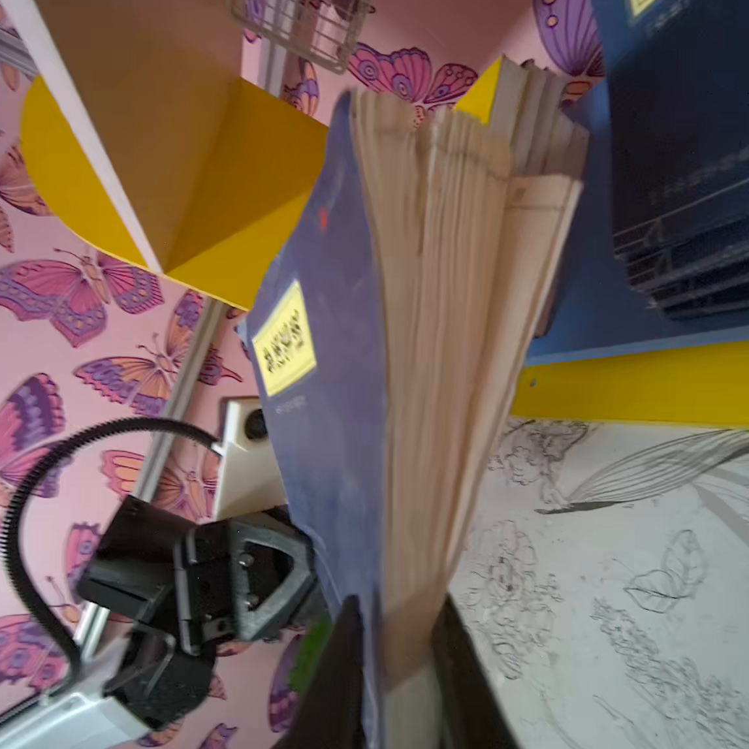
Quick sanity check: is the yellow label located at (284, 338) closer than 0.15 m to the end effector tips? (yes/no)
=> yes
From the gripper's perspective, how far above or below its aim is the book located at (393, 238), in m?
=> 0.070 m up
distance camera the book located at (393, 238)
Use m.
=> roughly 0.086 m
